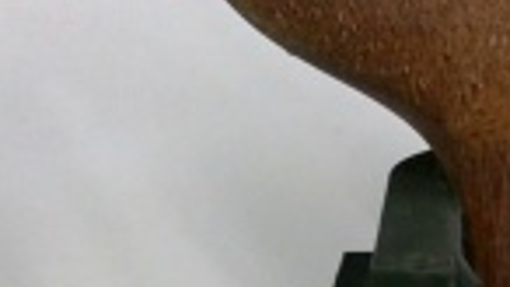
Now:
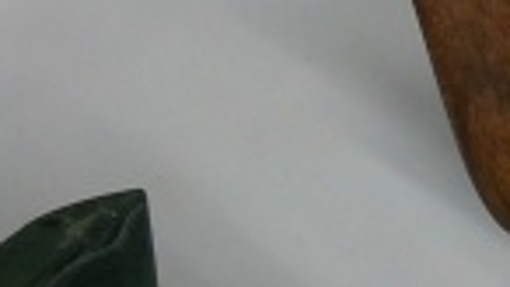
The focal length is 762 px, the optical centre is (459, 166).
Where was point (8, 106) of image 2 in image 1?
[13, 92]
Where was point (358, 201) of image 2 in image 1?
hidden
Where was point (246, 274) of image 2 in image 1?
out of view
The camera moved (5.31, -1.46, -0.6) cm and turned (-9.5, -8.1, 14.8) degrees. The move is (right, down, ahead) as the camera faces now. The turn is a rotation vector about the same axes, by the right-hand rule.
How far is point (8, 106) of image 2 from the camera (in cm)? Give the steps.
Match in image 1: (13, 92)
Lens distortion: small
With the camera's turn undone = (13, 92) rotated by (9.5, 8.1, -14.8) degrees = (121, 71)
Parallax in x = 121 - 8 = 113 px
Pixels from centre = 121 - 459 = -338 px
Depth = (focal length * move right - pixels from centre * move ahead) / parallax = (762 * 5.31 - (-338) * (-0.6)) / 113 = (4046.22 - 202.8) / 113 = 3843.42 / 113 = 34.0 cm
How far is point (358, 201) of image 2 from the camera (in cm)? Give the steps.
Match in image 1: hidden, so can't triangulate
Estimated depth ≈ 28.7 cm
